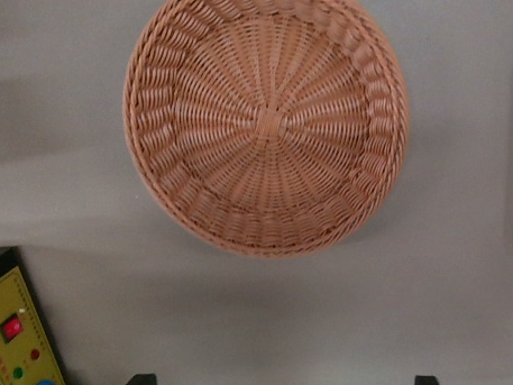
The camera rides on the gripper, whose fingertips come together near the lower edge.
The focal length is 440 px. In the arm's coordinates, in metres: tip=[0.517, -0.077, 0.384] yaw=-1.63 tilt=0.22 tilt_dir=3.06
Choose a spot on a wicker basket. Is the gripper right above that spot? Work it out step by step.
Wicker basket: pixel (267, 118)
Where the gripper would land: (309, 168)
Gap right in the image: about -0.045 m
Gap up in the image: about 0.057 m
Image right, in the arm's axes = (cos(yaw), sin(yaw)) = (cos(-1.63), sin(-1.63)) = (-0.059, -0.998)
Image up, in the arm's axes = (-sin(yaw), cos(yaw)) = (0.998, -0.059)
Move = gap right * image right + gap up * image up = -0.045 * (-0.059, -0.998) + 0.057 * (0.998, -0.059) = (0.060, 0.042) m
Goal = tip + move = (0.517, -0.077) + (0.060, 0.042) = (0.577, -0.035) m
Length of the move = sqrt(0.060^2 + 0.042^2) = 0.073 m
Lined up (within 0.02 m)? 0.073 >= 0.02, so no
